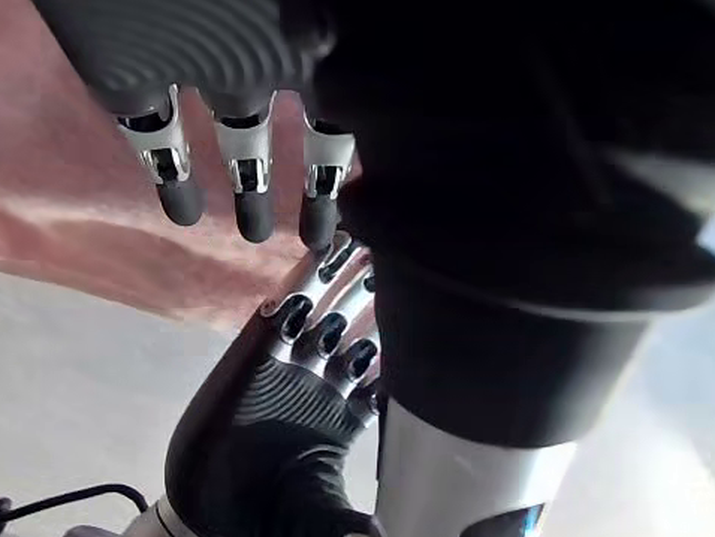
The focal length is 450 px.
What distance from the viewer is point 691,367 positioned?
336mm

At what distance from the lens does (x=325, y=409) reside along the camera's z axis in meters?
0.159

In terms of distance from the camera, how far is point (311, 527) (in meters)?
0.149

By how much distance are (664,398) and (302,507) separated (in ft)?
1.089

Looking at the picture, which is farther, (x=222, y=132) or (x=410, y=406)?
(x=222, y=132)

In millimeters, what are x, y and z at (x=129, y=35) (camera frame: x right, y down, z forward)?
(-48, -49, 96)

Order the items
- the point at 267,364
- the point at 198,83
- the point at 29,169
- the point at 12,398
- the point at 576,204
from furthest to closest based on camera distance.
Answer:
the point at 12,398
the point at 29,169
the point at 267,364
the point at 198,83
the point at 576,204

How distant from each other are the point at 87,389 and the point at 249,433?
345 millimetres

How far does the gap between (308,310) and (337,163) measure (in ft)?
0.171

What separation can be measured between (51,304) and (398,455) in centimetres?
33.1

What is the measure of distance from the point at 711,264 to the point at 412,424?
5.3cm

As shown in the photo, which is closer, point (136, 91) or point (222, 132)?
point (136, 91)

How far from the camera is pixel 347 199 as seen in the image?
7.1 cm

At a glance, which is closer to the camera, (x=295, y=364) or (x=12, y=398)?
(x=295, y=364)

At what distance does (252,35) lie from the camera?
0.102 m

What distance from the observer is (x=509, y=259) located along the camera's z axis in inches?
2.15

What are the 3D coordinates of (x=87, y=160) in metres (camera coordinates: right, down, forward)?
(-0.145, -0.058, 0.241)

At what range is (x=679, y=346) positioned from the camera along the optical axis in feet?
1.048

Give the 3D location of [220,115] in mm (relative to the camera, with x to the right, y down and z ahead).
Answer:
(-46, -51, 153)

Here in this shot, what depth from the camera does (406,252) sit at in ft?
0.193

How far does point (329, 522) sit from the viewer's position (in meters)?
0.147

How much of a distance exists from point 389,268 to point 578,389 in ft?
0.106

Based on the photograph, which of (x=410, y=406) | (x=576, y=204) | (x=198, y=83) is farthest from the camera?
(x=198, y=83)
